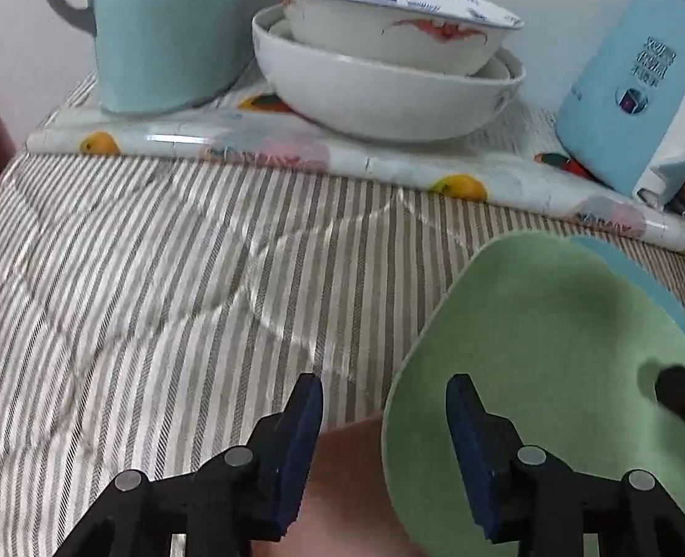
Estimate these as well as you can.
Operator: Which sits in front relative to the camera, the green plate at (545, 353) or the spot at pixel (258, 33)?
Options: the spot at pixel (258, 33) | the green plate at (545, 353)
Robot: the green plate at (545, 353)
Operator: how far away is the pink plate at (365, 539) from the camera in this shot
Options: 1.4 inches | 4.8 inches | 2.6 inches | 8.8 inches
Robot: 4.8 inches
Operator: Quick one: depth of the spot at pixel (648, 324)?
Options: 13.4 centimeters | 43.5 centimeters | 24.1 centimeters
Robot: 13.4 centimeters
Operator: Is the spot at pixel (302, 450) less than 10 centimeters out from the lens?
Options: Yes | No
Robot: Yes
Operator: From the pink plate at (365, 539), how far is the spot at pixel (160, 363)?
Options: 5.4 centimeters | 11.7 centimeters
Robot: 11.7 centimeters
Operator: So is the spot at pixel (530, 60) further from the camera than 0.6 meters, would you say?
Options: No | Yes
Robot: No
